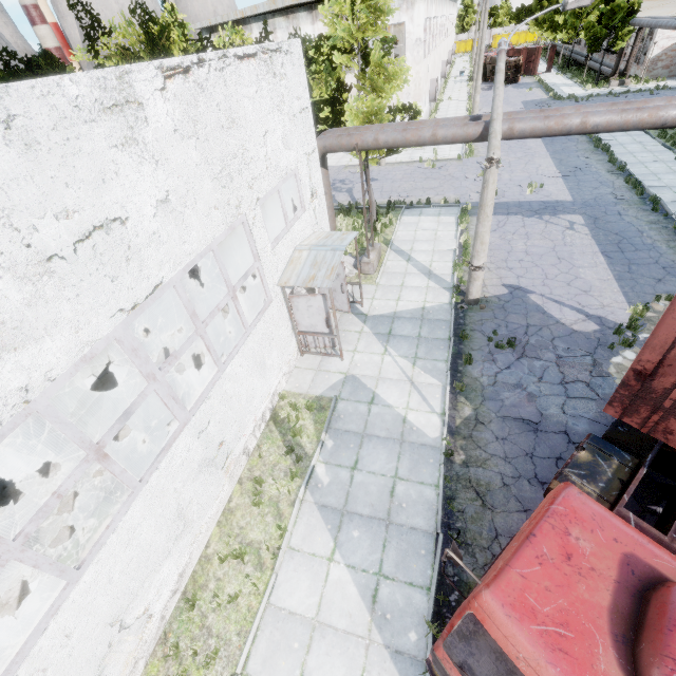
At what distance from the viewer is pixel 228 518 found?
7824mm

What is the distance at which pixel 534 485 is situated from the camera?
24.5 ft

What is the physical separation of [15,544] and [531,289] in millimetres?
14544

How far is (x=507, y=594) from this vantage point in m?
3.25

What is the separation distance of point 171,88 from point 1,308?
4.28 meters

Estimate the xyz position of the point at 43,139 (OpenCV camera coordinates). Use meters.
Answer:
(-3.38, -2.27, 3.88)

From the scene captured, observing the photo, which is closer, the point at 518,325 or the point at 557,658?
the point at 557,658

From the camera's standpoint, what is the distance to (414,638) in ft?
19.3

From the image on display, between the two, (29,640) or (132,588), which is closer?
(29,640)

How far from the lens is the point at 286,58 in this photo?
8.89 m

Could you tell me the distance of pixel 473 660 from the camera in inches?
146

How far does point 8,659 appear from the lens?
4.14 m

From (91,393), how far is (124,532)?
7.84 meters

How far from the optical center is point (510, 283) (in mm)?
12977

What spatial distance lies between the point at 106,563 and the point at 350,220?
17.3 metres

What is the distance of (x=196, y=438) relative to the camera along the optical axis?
22.5 feet

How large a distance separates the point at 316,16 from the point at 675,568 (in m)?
36.0

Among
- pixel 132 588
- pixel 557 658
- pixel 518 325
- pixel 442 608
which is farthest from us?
pixel 518 325

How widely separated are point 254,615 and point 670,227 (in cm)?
2026

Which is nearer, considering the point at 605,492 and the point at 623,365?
the point at 605,492

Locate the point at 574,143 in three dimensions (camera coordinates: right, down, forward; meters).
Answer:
(16.85, -13.91, 24.12)

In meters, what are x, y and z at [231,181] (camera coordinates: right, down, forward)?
(-2.26, -3.33, 7.18)

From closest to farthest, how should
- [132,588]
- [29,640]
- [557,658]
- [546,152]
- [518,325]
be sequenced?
[557,658], [29,640], [132,588], [518,325], [546,152]
